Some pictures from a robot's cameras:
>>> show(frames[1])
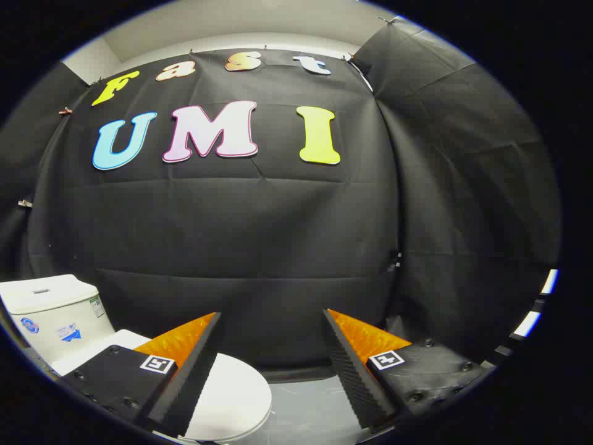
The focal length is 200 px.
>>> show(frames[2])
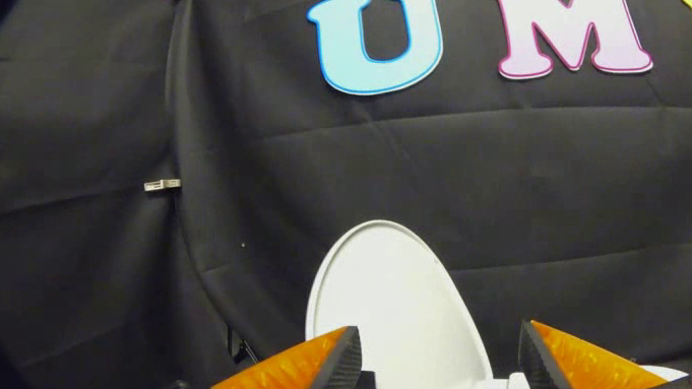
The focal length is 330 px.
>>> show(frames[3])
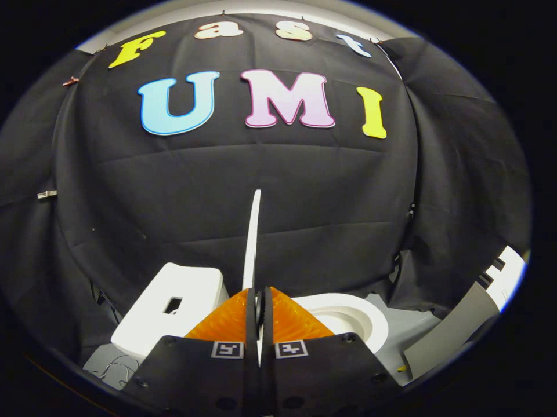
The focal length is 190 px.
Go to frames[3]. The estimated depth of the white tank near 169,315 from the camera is 286 mm.
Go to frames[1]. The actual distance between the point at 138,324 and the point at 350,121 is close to 1347 mm.
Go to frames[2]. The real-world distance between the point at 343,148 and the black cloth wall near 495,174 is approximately 352 mm.
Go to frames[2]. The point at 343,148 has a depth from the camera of 776 mm.
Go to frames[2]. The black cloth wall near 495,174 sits 662 mm from the camera.
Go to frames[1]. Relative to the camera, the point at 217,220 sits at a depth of 647 mm.
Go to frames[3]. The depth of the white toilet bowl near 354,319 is 510 mm.
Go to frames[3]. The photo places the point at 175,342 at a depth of 53 mm.
